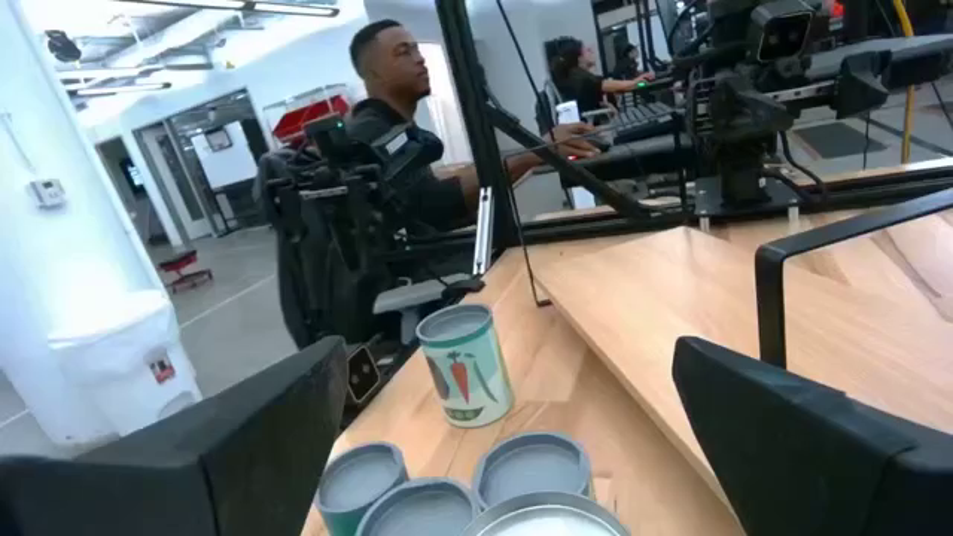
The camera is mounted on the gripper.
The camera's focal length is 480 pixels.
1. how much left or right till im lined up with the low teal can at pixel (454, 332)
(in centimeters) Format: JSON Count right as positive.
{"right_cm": -2.7}
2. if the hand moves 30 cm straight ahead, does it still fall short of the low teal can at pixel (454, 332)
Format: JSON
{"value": false}
